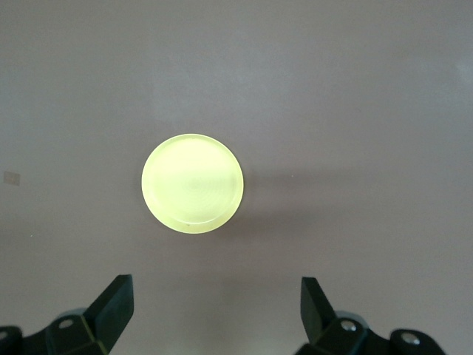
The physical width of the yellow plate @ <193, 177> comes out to 18.5cm.
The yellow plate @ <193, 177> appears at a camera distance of 53.3cm.
